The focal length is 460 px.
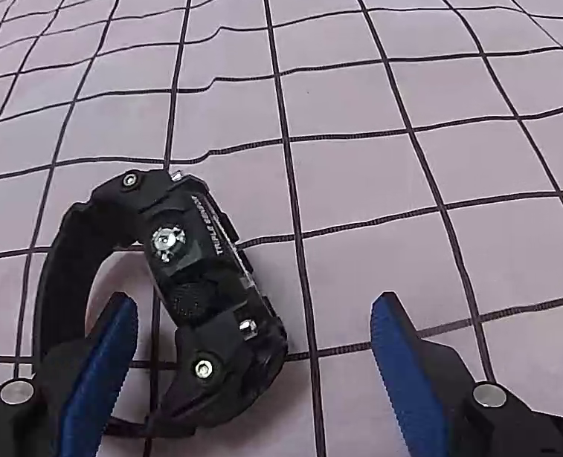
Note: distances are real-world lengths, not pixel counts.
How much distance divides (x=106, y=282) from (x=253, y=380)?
67 millimetres

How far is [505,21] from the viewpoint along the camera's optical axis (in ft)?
0.653

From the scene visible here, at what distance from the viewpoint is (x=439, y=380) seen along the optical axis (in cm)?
8.1

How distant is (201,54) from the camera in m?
0.201

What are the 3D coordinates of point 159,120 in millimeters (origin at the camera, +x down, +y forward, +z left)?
(-44, 178, 49)

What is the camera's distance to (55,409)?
0.070 m

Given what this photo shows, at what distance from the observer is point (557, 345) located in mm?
113

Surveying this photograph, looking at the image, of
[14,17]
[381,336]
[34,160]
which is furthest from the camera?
[14,17]

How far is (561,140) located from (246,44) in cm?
14.5

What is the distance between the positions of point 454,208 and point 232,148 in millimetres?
81

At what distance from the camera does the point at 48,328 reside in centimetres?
10.9

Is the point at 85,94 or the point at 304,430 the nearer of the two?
the point at 304,430

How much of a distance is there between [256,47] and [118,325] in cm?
14.9

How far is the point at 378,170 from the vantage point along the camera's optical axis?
0.506 ft

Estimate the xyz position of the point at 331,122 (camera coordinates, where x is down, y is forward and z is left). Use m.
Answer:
(-0.040, 0.168, -0.019)

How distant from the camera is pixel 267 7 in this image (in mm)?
218

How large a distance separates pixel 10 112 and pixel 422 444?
220 millimetres

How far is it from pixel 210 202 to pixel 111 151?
85 mm

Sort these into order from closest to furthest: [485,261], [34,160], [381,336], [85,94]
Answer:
[381,336] → [485,261] → [34,160] → [85,94]

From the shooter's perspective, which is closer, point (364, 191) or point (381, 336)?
point (381, 336)

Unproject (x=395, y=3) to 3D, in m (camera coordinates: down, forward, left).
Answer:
(-0.116, 0.212, -0.061)

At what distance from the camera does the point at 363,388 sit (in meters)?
0.115

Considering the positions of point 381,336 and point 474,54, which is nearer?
point 381,336
